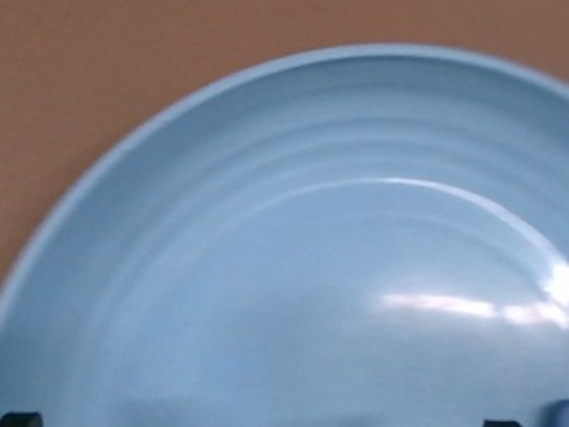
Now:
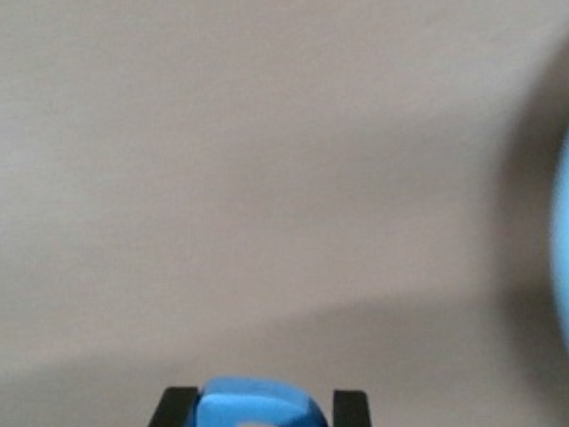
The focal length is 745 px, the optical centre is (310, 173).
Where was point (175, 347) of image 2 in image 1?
out of view
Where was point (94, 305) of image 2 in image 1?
out of view
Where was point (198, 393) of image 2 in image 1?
on the gripper
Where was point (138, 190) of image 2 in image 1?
out of view
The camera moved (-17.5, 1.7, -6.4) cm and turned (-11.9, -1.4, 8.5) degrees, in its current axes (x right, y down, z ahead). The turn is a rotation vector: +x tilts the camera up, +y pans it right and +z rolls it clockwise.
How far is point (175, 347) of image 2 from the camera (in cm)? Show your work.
Same point in image 1: out of view, so can't triangulate
Estimated depth ~ 24.1 cm
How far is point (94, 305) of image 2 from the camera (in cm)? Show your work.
Same point in image 1: out of view, so can't triangulate
Estimated depth ~ 23.9 cm
